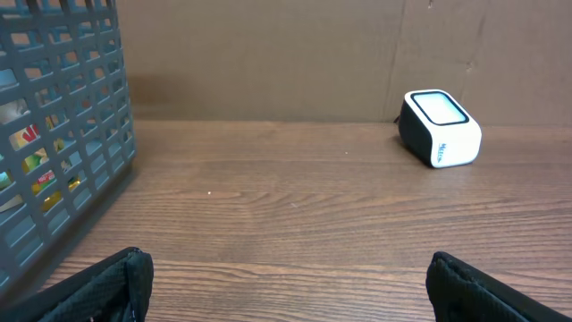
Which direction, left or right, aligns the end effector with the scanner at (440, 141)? Right, judging by the image.
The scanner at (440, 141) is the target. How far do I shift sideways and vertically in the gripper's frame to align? Go 0.230 metres right and 0.092 metres down.
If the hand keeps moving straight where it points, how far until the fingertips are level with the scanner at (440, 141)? Estimated 0.332 metres.
